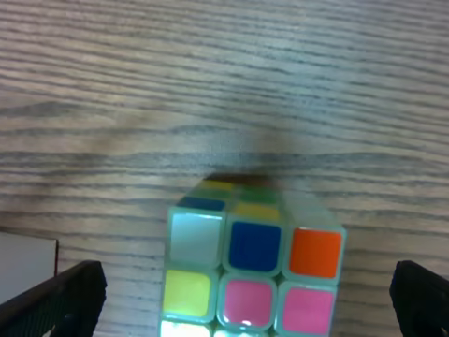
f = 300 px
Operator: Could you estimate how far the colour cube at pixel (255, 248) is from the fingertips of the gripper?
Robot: Roughly 1.0cm.
